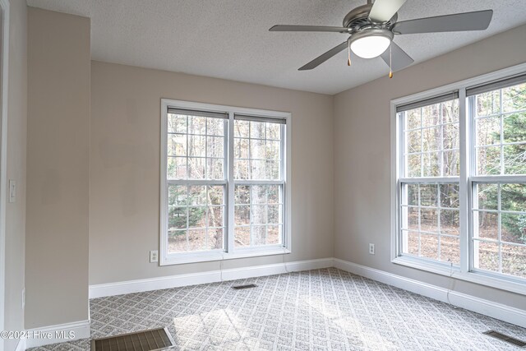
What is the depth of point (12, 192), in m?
2.148
